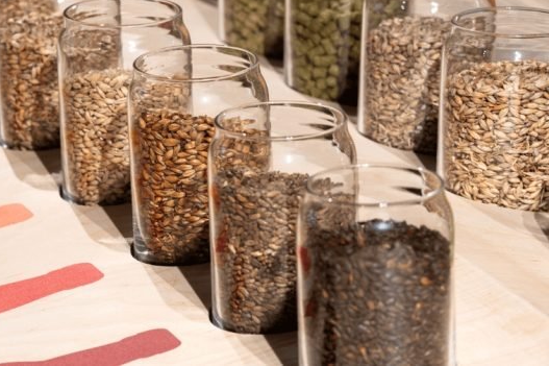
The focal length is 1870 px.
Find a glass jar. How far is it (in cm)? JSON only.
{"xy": [264, 205], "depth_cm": 95.6}
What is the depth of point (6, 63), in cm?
122.6
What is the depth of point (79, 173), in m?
1.154
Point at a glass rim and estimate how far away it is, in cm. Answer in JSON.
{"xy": [375, 167], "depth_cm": 92.1}
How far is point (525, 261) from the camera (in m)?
1.051
